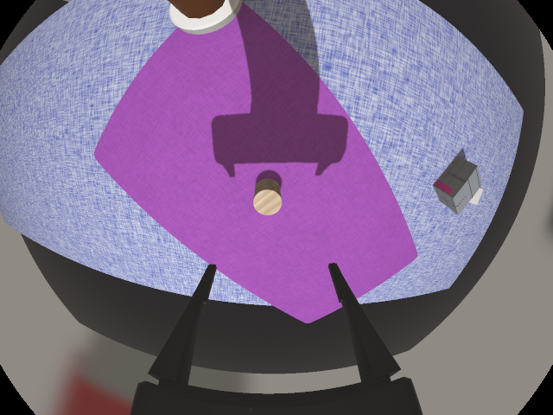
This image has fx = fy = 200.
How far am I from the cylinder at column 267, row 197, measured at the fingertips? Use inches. 3.7
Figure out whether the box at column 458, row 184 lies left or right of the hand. right
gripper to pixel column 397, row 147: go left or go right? right
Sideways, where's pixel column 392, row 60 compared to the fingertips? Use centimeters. right by 16.5
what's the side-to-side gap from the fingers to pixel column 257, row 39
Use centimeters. left by 1.6
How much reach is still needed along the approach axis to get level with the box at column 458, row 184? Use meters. 0.090
